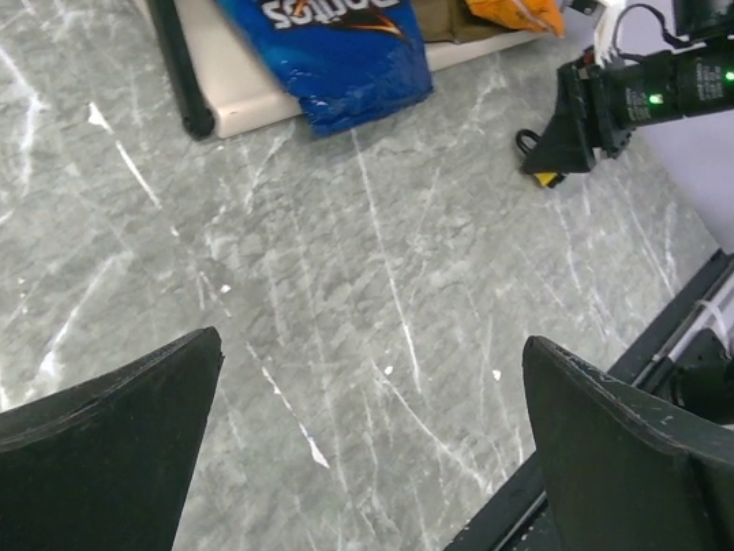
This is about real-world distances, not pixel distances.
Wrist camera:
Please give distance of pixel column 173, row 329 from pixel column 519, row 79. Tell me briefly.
About 48.8 centimeters, straight-line.
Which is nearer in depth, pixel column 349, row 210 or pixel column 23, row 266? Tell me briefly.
Looks like pixel column 23, row 266.
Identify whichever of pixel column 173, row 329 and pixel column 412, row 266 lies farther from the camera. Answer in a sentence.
Pixel column 412, row 266 is more distant.
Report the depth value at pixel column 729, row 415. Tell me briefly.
Around 49.0 centimeters.
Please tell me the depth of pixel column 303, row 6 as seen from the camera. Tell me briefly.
Roughly 44.7 centimeters.
